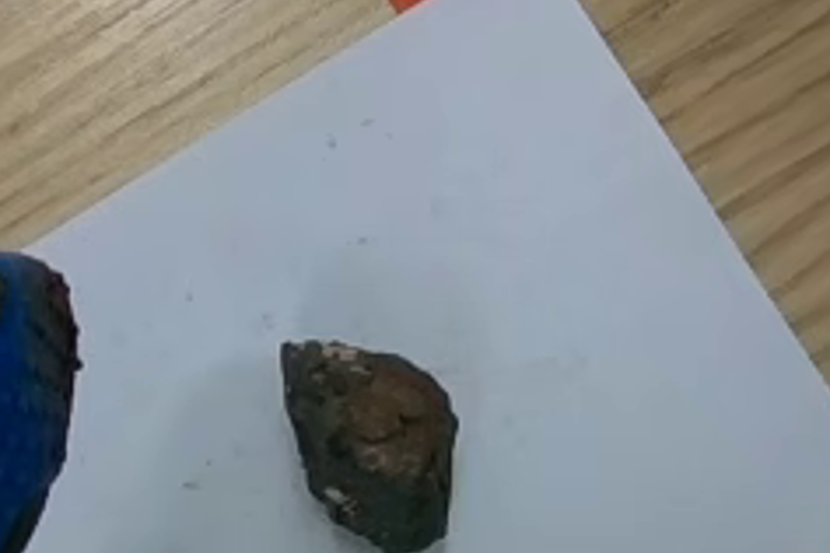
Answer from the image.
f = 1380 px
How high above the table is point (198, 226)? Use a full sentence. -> Relative to the table, the height of point (198, 226) is 0.0 cm.
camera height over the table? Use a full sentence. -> The lens's height over the table is 17.9 cm.
